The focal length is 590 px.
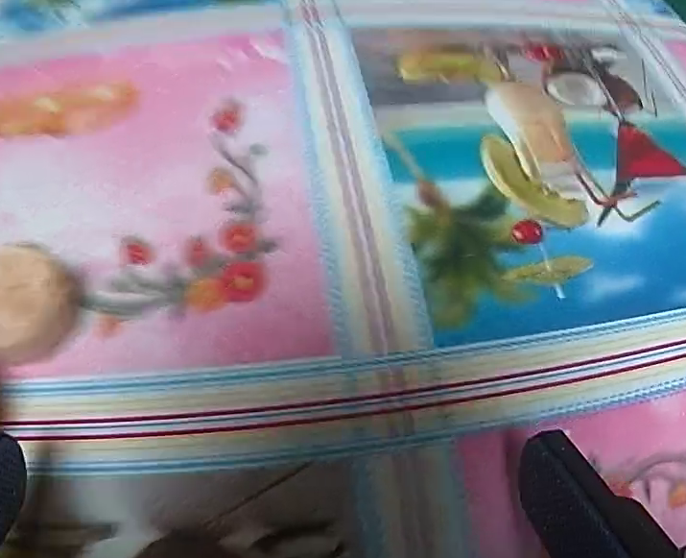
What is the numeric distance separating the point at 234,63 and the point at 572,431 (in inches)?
6.07

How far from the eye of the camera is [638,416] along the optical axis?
130 millimetres

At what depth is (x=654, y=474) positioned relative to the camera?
122 mm

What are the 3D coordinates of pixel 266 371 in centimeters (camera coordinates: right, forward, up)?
(-1.7, 13.2, -2.1)

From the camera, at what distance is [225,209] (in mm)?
156

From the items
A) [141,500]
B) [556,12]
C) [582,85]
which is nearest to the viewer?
[141,500]

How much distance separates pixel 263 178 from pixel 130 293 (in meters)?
0.049

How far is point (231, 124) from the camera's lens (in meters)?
0.173

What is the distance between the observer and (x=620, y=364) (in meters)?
0.137

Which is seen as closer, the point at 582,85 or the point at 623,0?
the point at 582,85

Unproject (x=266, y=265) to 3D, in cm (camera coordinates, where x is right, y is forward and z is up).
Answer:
(-1.9, 14.7, 0.3)

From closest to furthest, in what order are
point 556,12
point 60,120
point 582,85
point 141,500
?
point 141,500 → point 60,120 → point 582,85 → point 556,12

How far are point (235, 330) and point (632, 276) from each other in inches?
4.27

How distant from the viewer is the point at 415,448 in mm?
124

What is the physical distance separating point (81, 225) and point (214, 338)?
5.3cm

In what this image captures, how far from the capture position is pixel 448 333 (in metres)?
0.139

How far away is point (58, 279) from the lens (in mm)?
123

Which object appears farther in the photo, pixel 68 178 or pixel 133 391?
pixel 68 178

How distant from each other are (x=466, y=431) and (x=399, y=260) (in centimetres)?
4.7

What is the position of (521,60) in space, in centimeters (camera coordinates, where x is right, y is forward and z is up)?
(6.8, 20.1, 7.9)

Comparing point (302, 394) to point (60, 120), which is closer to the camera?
point (302, 394)

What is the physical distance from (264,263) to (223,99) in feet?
0.213

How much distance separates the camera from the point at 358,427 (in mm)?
126
